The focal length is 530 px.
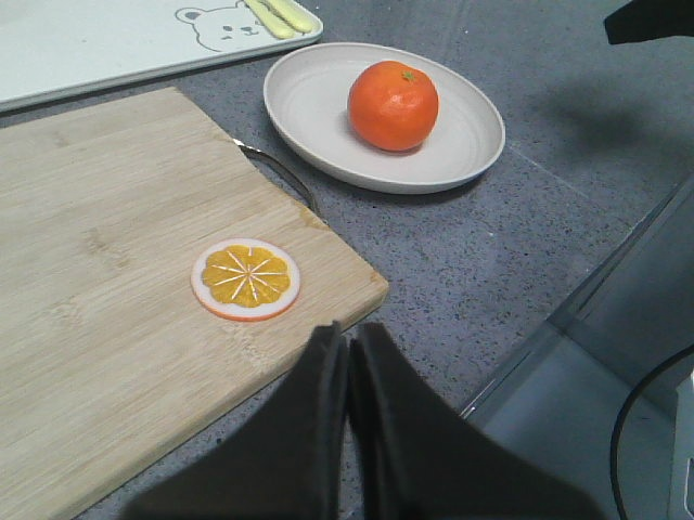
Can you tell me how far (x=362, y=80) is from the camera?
409mm

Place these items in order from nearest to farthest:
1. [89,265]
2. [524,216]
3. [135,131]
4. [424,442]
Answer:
[424,442]
[89,265]
[135,131]
[524,216]

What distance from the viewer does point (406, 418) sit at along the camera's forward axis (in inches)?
3.06

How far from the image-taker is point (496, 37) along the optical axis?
24.93 inches

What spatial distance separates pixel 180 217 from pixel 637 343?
1.275m

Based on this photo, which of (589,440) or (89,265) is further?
(589,440)

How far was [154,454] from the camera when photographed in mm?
226

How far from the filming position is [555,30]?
680 mm

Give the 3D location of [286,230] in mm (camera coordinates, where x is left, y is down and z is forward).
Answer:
(37, -3, 323)

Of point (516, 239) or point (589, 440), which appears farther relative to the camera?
point (589, 440)

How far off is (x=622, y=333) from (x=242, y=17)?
117.4cm

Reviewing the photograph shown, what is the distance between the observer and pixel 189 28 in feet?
1.657

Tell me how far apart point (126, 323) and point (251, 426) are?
0.208 m

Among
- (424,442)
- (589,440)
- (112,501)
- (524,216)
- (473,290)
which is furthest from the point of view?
(589,440)

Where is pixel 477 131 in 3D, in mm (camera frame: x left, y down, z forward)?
(-112, -90, 459)

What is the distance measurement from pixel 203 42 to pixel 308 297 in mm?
313

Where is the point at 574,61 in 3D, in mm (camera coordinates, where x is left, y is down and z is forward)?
(-264, -204, 625)

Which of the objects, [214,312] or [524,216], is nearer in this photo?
[214,312]

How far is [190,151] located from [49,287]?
0.131 metres

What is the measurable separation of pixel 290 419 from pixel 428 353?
0.758ft

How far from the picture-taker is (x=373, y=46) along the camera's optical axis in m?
0.499

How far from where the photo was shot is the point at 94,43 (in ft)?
1.491

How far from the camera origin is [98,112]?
37.1 cm
